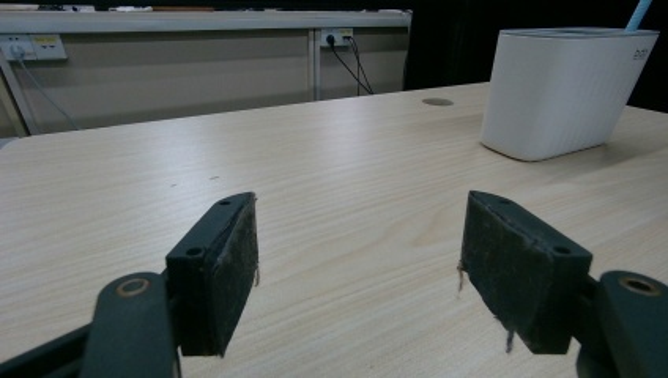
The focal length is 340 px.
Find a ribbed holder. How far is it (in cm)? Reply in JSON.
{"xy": [564, 90], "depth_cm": 29.4}
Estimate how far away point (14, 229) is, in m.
0.219
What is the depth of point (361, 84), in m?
1.746
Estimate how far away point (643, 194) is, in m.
0.277
